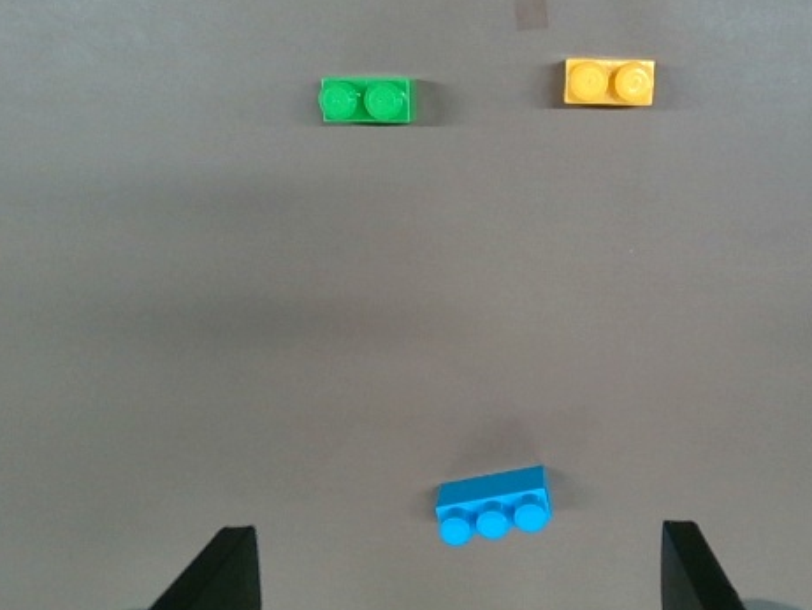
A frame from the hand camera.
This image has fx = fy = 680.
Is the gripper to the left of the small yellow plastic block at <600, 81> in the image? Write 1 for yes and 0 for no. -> 1
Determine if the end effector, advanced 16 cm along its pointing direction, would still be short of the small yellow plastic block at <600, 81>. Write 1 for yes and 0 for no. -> 1
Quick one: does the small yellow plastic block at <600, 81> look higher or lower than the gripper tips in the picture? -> higher
